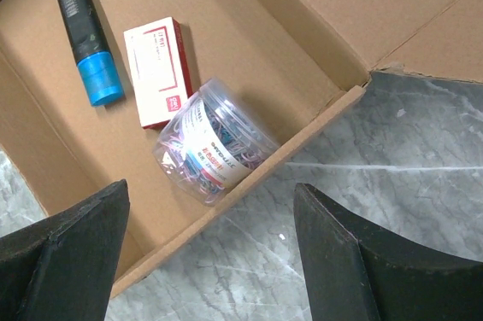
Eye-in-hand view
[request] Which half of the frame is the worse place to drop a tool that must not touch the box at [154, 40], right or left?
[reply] Left.
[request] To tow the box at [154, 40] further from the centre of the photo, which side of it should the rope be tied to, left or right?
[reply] Left.
